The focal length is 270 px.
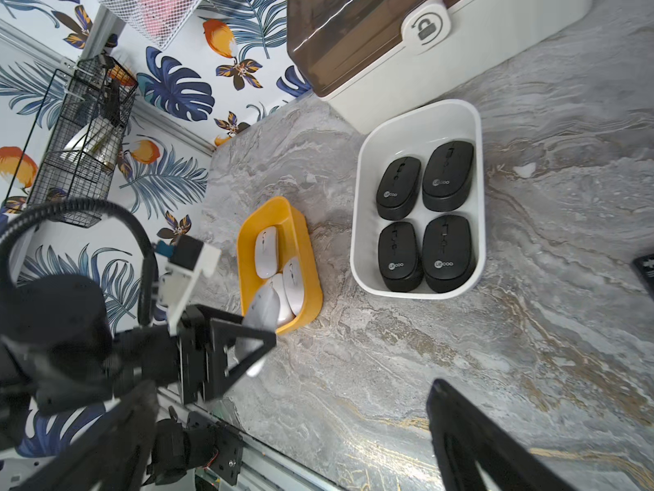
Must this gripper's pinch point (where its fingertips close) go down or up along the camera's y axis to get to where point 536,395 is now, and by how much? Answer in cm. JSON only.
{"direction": "down", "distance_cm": 9.5}

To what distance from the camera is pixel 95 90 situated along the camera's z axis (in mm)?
608

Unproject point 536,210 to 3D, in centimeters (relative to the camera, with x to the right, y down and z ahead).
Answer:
(24.4, -4.0, 35.5)

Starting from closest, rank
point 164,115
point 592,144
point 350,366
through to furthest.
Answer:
point 592,144 → point 350,366 → point 164,115

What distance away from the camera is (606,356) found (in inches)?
11.64

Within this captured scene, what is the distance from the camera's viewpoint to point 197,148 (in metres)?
0.868

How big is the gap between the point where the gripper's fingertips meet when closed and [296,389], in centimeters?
42.9

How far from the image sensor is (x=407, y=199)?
0.417m

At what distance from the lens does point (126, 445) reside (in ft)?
0.231

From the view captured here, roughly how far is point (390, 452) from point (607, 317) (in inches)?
10.86

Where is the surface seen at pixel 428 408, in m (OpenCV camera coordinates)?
(0.035, 0.053, 0.103)

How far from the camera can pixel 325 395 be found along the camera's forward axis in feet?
1.466

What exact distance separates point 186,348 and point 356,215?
28.3 cm

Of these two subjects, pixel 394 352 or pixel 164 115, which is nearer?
pixel 394 352

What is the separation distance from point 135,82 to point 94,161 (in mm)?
221

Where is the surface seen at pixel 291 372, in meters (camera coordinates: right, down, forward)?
(-0.068, 0.212, 0.494)

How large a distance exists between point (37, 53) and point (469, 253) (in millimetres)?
966

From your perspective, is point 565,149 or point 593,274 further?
point 565,149

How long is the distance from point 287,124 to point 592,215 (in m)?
0.584

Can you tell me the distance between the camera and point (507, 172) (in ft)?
1.252

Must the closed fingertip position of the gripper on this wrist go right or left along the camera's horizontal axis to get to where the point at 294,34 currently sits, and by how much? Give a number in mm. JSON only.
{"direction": "left", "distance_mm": 33}

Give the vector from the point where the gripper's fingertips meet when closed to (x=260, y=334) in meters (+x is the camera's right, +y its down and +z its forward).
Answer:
(-0.062, 0.040, 0.196)

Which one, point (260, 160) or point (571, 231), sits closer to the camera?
point (571, 231)

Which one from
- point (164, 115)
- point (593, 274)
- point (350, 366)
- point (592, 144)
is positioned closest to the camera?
point (593, 274)

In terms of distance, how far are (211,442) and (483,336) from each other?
0.533 metres

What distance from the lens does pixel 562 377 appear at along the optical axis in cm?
30.8

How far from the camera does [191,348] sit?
0.251 m
